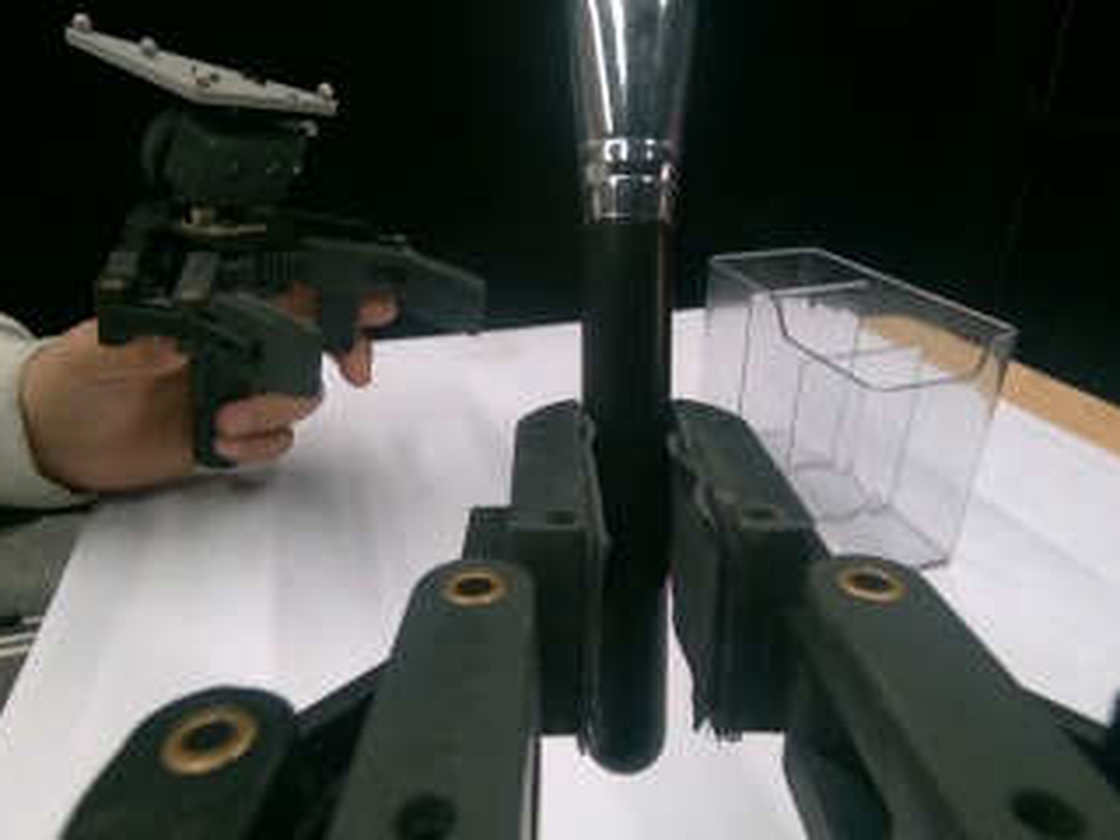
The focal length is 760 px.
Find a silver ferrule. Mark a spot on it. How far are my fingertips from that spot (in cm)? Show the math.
Where the fingertips would meet: pixel (618, 464), depth ≈ 11.2 cm
Silver ferrule: pixel (624, 89), depth ≈ 8.1 cm
Forward = object depth − fingertip depth = 8.1 − 11.2 = -3.1 cm
Right of the fingertips ≈ -0.2 cm
Down from the fingertips ≈ -4.2 cm
Distance = √(forward² + right² + down²) = √((-3.1)² + (-0.2)² + (-4.2)²) = 5.2 cm
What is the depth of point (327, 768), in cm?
6.1
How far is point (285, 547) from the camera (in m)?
0.32
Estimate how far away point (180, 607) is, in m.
0.29
